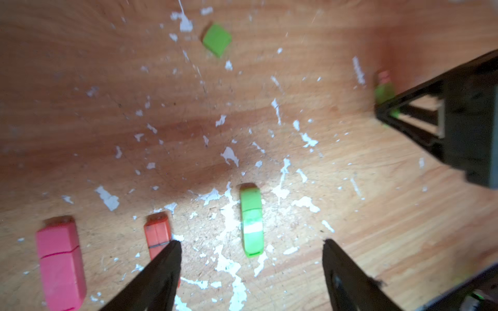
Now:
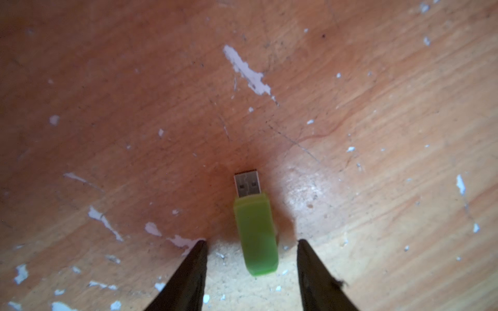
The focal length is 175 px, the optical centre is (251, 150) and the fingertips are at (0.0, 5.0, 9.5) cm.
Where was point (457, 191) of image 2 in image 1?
[418, 166]
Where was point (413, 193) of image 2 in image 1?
[397, 161]
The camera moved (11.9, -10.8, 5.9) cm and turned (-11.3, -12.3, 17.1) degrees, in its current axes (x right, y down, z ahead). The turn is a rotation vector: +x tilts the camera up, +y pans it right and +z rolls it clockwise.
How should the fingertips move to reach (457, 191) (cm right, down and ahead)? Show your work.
In image 1: (418, 166)
Lens distortion: small
Without the rotation = (418, 166) rotated by (11.3, 12.3, -17.1) degrees = (509, 58)
Parallax in y = 58 - 191 = -133 px
Pixels from centre = 58 - 150 = -92 px
Depth = (focal length * move down - pixels from centre * move ahead) / parallax = (175 * (-10.8) - (-92) * 5.9) / (-133) = (-1890 - (-542.8)) / (-133) = -1347.2 / (-133) = 10.1 cm
Right of the camera = (x - centre x) * depth / focal length = (457 - 251) * 10.1 / 175 = 11.9 cm
Down from the camera = (y - centre y) * depth / focal length = (191 - 150) * 10.1 / 175 = 2.4 cm
From the fingertips = (right, down, depth) - fingertips = (11.9, 2.4, 10.1) - (0.0, 5.0, 9.5) = (11.9, -2.6, 0.6) cm
Between the fingers? no
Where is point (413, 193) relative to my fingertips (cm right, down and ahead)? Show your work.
In image 1: (397, 161)
Lens distortion: small
Without the rotation = (397, 161) rotated by (11.3, 12.3, -17.1) degrees = (473, 62)
Parallax in y = 62 - 193 = -131 px
Pixels from centre = 62 - 150 = -88 px
Depth = (focal length * move down - pixels from centre * move ahead) / parallax = (175 * (-10.8) - (-88) * 5.9) / (-131) = (-1890 - (-519.2)) / (-131) = -1370.8 / (-131) = 10.5 cm
Right of the camera ≈ 9.8 cm
Down from the camera ≈ 2.4 cm
From the fingertips = (right, down, depth) - fingertips = (9.8, 2.4, 10.5) - (0.0, 5.0, 9.5) = (9.8, -2.6, 1.0) cm
Between the fingers? no
